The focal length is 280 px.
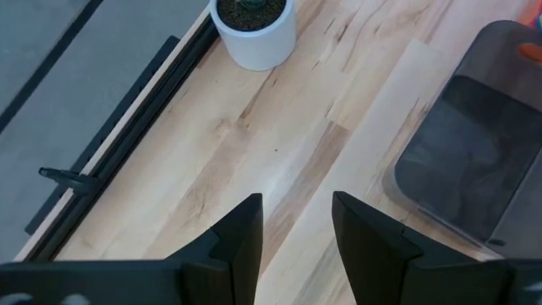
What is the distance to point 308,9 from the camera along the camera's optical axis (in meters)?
0.393

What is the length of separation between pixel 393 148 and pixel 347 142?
0.053 m

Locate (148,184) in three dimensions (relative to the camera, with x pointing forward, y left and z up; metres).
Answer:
(0.354, 0.155, -0.041)

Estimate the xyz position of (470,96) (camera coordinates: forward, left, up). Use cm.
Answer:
(33.4, -23.8, 6.8)

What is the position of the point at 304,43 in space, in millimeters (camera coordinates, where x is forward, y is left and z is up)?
(381, -45, 148)

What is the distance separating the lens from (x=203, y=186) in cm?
34.6

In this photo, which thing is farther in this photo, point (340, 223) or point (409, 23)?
point (409, 23)

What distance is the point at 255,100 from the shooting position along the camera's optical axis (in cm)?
36.8

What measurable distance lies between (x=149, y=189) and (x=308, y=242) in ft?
0.675

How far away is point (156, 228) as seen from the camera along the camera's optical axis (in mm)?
339

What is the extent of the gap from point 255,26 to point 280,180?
0.580ft

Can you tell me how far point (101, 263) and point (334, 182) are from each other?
309mm

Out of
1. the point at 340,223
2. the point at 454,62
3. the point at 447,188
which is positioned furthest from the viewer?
the point at 454,62

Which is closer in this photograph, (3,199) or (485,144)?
(485,144)

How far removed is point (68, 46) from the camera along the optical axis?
1622 millimetres

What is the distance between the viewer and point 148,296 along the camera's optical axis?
36mm

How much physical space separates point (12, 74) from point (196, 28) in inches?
73.47

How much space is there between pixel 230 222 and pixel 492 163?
34.8 cm

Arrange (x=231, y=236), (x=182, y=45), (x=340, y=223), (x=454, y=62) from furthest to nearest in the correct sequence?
(x=182, y=45), (x=454, y=62), (x=340, y=223), (x=231, y=236)

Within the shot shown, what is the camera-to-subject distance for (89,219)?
0.350 meters

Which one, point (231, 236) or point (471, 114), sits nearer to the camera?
point (231, 236)

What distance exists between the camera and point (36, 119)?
1512 mm

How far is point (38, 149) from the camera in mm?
1460
